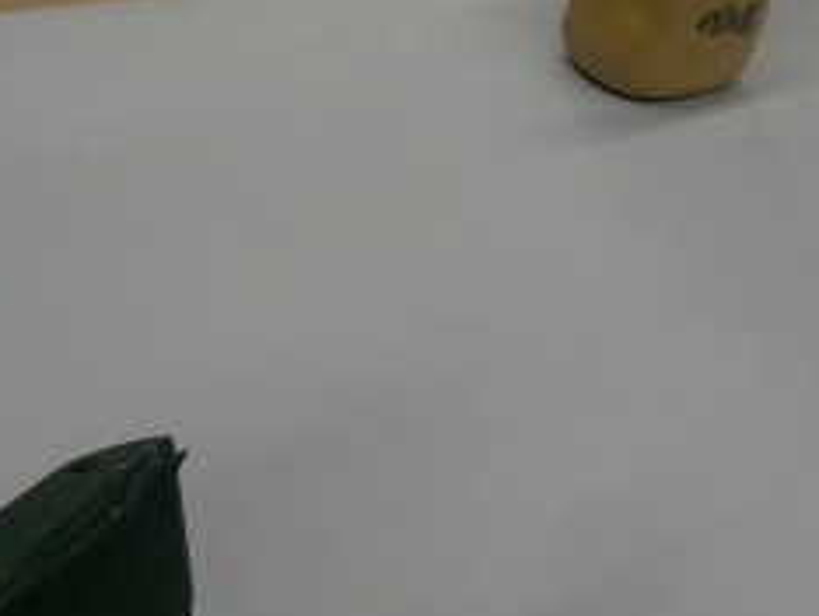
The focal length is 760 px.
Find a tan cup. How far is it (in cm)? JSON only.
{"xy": [663, 47], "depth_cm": 29.8}
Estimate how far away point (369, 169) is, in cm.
26.1
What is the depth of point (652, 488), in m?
0.178
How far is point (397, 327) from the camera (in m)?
0.207
